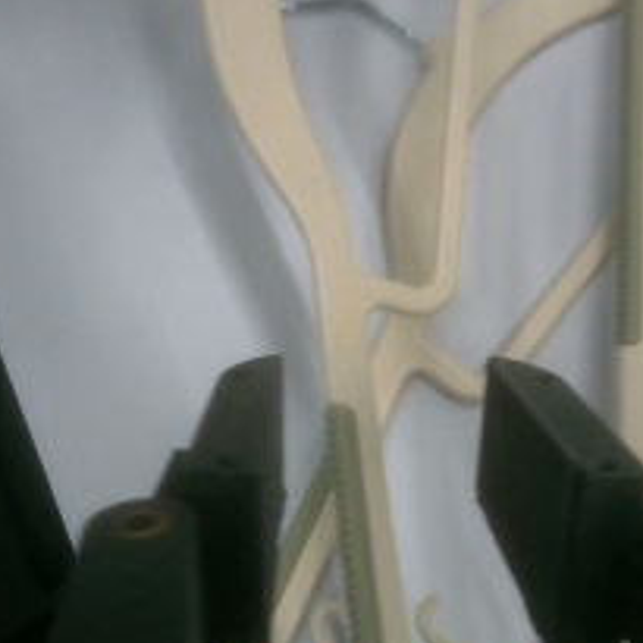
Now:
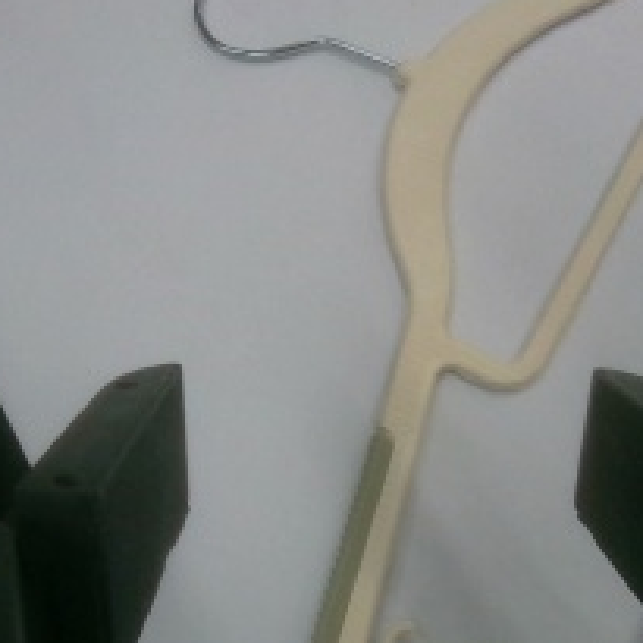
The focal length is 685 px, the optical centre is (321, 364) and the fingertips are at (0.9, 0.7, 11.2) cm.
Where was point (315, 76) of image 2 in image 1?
[339, 39]
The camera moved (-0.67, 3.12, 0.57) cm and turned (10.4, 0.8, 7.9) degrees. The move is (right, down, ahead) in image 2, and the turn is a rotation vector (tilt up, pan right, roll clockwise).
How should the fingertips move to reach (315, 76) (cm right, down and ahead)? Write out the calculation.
Same point in image 1: (339, 39)
Lens distortion: small
With the camera's turn undone = (339, 39) rotated by (-10.4, -0.8, -7.9) degrees = (295, 181)
Disparity in y = 181 - 76 = 105 px
Pixels from centre = 181 - 364 = -183 px
Depth = (focal length × move down - pixels from centre × move ahead) / disparity = (685 × 3.12 - (-183) × 0.57) / 105 = (2137.2 - (-104.31)) / 105 = 2241.51 / 105 = 21.3 cm
Right of the camera = (x - centre x) × depth / focal length = (315 - 321) × 21.3 / 685 = -0.2 cm
Down from the camera = (y - centre y) × depth / focal length = (76 - 364) × 21.3 / 685 = -9.0 cm
Offset = (right, down, depth) - fingertips = (-0.2, -9.0, 21.3) - (0.9, 0.7, 11.2) = (-1.1, -9.7, 10.1) cm
If I closed now, would that point be between the fingertips? no
